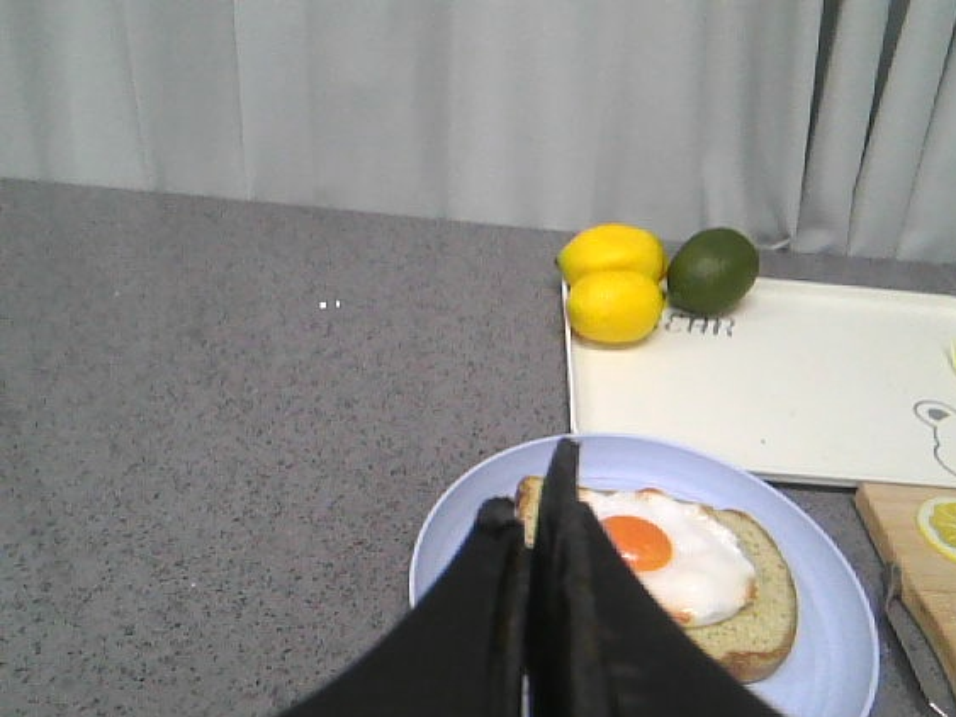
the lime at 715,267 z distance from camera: 25.8 in.
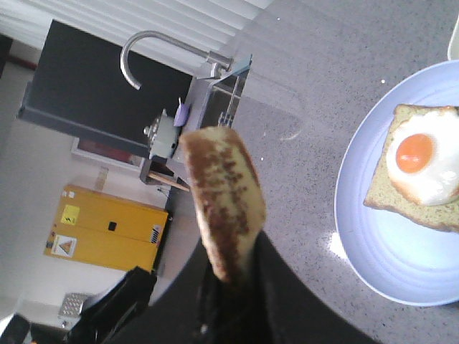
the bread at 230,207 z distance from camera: 3.8 in.
